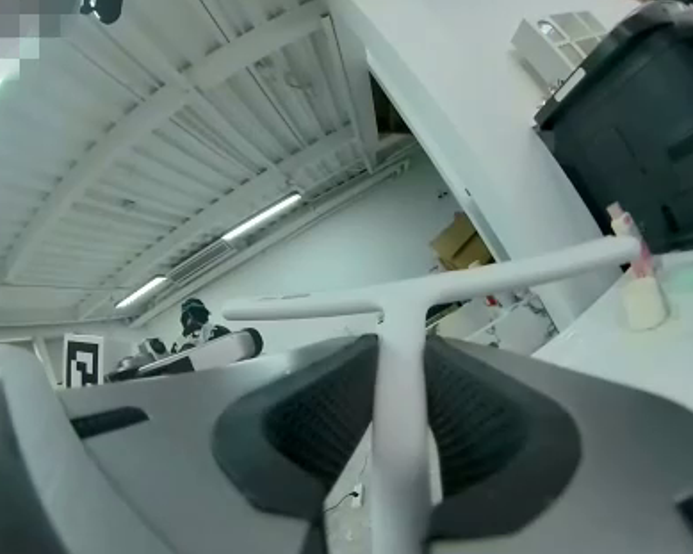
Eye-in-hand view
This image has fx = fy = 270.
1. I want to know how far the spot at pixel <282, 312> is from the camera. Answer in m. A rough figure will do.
Approx. 0.15m
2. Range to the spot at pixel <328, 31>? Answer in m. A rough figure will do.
Approx. 1.29m
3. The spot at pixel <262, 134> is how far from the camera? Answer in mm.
Approx. 2436mm
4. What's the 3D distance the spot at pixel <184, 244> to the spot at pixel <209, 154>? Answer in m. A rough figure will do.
Approx. 1.87m
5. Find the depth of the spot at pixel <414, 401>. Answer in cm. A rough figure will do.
Approx. 11cm
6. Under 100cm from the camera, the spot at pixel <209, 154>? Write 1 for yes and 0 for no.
0
